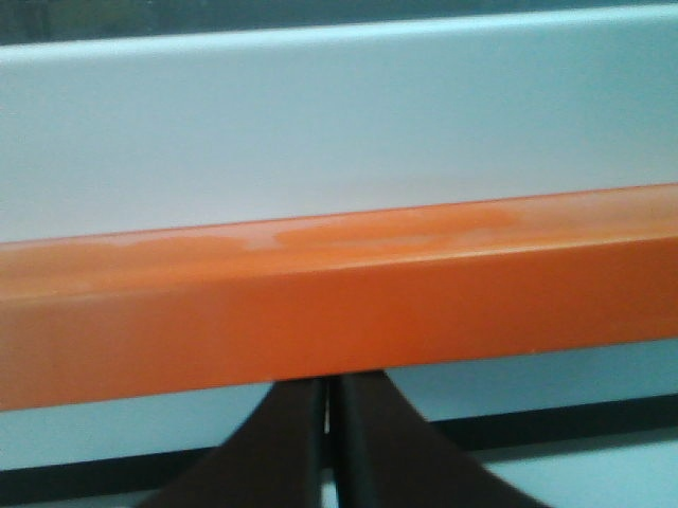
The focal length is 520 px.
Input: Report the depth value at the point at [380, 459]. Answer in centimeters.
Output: Around 6.8cm
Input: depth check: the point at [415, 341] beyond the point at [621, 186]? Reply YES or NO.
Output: NO
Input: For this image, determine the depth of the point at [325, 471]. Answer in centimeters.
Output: Around 15.0cm
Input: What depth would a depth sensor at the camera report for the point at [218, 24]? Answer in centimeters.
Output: Around 11.8cm
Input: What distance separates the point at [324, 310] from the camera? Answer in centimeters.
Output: Around 9.0cm
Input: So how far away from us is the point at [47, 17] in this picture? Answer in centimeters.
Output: Around 11.2cm
